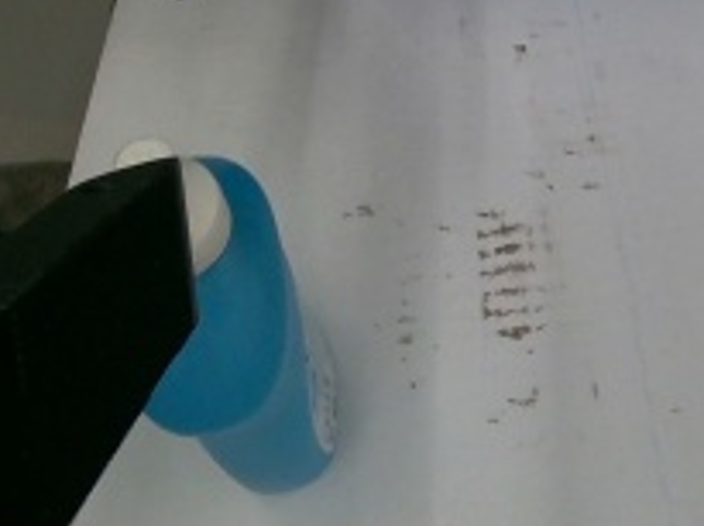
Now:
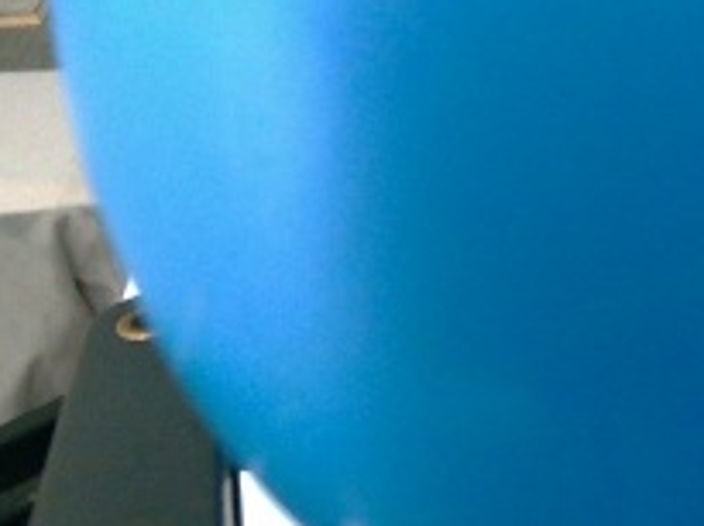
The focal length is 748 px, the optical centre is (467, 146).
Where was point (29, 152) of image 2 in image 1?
out of view
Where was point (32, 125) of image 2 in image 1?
out of view
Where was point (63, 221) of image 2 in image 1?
out of view
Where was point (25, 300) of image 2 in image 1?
out of view
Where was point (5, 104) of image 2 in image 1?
out of view
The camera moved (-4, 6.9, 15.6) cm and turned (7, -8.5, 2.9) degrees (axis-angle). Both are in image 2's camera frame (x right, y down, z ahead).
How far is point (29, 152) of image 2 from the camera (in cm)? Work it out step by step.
In image 1: out of view, so can't triangulate
Estimated depth ≈ 117.6 cm
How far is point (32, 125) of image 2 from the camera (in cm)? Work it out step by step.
In image 1: out of view, so can't triangulate
Estimated depth ≈ 121.1 cm
